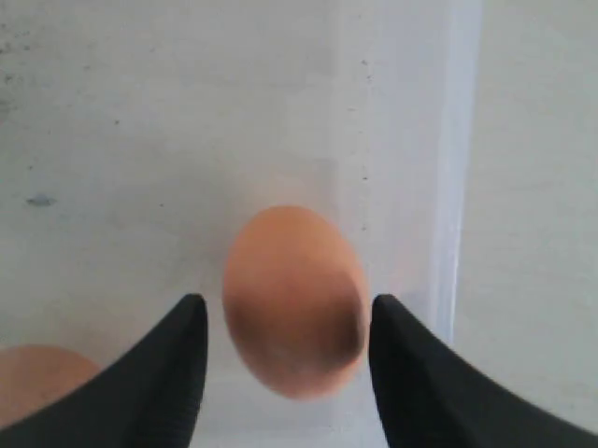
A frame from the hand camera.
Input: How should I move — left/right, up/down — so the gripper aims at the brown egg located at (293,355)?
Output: Move 0.0 cm left and 0.5 cm down.
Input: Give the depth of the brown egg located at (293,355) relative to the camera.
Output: Its depth is about 11.8 cm.
